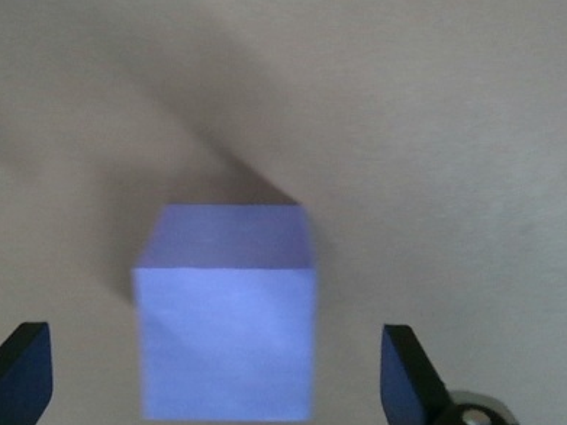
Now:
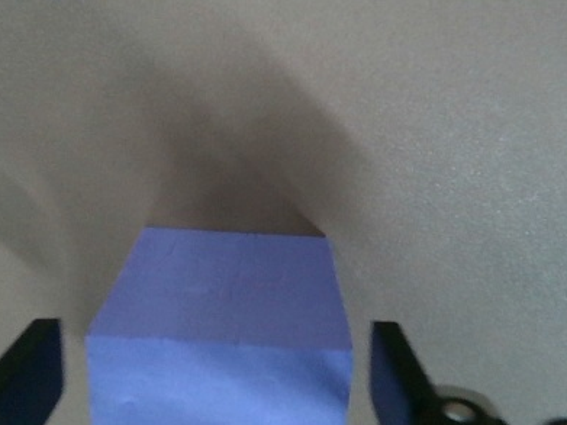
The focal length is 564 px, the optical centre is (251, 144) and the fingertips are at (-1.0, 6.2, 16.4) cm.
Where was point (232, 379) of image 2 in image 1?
[235, 293]
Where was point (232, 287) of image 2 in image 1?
[232, 238]
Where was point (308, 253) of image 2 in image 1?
[287, 216]
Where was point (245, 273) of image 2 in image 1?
[241, 229]
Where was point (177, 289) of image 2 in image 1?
[193, 240]
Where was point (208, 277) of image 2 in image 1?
[214, 233]
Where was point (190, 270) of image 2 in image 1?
[201, 229]
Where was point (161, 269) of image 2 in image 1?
[180, 229]
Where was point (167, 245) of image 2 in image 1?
[183, 215]
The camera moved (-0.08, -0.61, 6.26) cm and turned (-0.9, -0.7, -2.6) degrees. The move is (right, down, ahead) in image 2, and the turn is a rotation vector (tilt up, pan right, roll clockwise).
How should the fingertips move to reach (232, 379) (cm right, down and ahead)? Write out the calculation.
In image 1: (235, 293)
Lens distortion: small
Corrected for the turn = (235, 293) rotated by (0.9, 0.7, 2.6) degrees = (235, 283)
Shift in y = 283 - 379 = -96 px
Pixels from centre = 283 - 144 = 139 px
Depth = (focal length * move down - pixels from centre * move ahead) / shift = (564 * (-0.61) - 139 * 6.26) / (-96) = (-344.04 - 870.14) / (-96) = -1214.18 / (-96) = 12.6 cm
Right of the camera = (x - centre x) * depth / focal length = (232 - 251) * 12.6 / 564 = -0.4 cm
Down from the camera = (y - centre y) * depth / focal length = (379 - 144) * 12.6 / 564 = 5.2 cm
Offset = (right, down, depth) - fingertips = (-0.4, 5.2, 12.6) - (-1.0, 6.2, 16.4) = (0.6, -1.0, -3.8) cm
Between the fingers? maybe
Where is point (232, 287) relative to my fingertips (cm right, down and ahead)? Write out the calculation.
In image 1: (232, 238)
Lens distortion: small
Corrected for the turn = (232, 238) rotated by (0.9, 0.7, 2.6) degrees = (235, 228)
Shift in y = 228 - 287 = -59 px
Pixels from centre = 228 - 144 = 84 px
Depth = (focal length * move down - pixels from centre * move ahead) / shift = (564 * (-0.61) - 84 * 6.26) / (-59) = (-344.04 - 525.84) / (-59) = -869.88 / (-59) = 14.7 cm
Right of the camera = (x - centre x) * depth / focal length = (232 - 251) * 14.7 / 564 = -0.5 cm
Down from the camera = (y - centre y) * depth / focal length = (287 - 144) * 14.7 / 564 = 3.7 cm
Offset = (right, down, depth) - fingertips = (-0.5, 3.7, 14.7) - (-1.0, 6.2, 16.4) = (0.5, -2.5, -1.7) cm
Between the fingers? no
